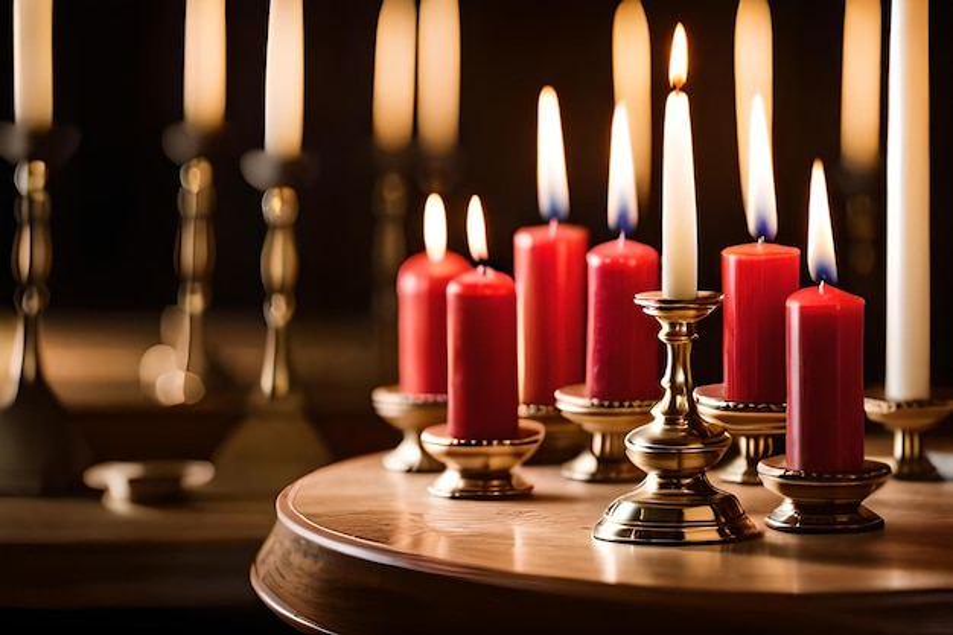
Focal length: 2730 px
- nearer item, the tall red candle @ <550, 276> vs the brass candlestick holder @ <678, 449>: brass candlestick holder
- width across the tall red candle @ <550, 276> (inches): 1.5
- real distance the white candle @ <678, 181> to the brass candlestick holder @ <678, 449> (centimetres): 12.0
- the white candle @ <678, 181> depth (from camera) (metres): 1.204
